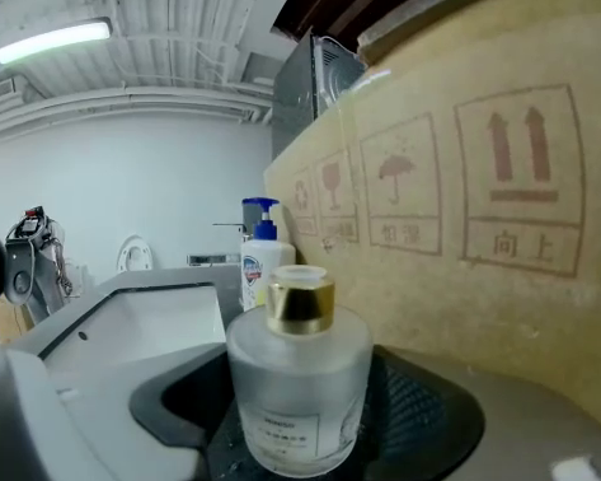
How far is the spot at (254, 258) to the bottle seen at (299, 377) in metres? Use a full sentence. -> A straight line from the spot at (254, 258) to the bottle seen at (299, 377) would be 0.188 metres long.
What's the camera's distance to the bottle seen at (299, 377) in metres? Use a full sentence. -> The bottle seen at (299, 377) is at a depth of 0.055 metres.
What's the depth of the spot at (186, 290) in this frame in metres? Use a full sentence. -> From the viewpoint of this photo, the spot at (186, 290) is 0.508 metres away.
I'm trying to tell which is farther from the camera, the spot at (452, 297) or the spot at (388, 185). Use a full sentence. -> Given the spot at (452, 297) and the spot at (388, 185), the farther one from the lens is the spot at (388, 185).
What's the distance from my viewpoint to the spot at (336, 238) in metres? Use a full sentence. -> The camera sees the spot at (336, 238) at a depth of 0.164 metres.
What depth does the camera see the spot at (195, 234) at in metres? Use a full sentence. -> The camera depth at the spot at (195, 234) is 2.096 metres.
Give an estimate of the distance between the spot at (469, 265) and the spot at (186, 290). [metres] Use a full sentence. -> The 3D distance between the spot at (469, 265) and the spot at (186, 290) comes to 0.619 metres.
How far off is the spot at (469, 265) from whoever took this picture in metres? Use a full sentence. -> The camera is separated from the spot at (469, 265) by 0.072 metres.
